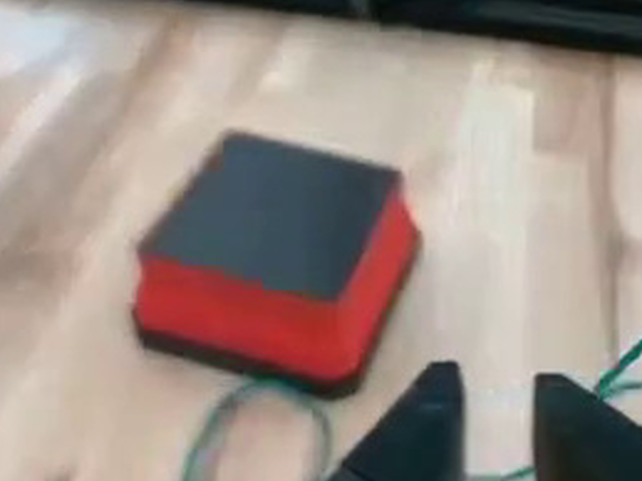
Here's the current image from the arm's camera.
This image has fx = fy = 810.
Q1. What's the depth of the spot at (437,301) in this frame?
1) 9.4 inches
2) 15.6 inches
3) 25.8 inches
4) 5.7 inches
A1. 2

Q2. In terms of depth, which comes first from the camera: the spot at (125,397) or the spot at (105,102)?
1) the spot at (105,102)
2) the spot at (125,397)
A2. 2

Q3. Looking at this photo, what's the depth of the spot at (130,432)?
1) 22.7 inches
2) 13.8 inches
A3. 2

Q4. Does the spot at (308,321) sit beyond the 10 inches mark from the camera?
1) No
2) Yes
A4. 2

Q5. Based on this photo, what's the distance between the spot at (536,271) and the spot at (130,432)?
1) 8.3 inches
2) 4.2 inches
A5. 1

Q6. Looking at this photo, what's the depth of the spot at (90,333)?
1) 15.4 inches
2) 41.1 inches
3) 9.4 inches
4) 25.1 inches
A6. 1

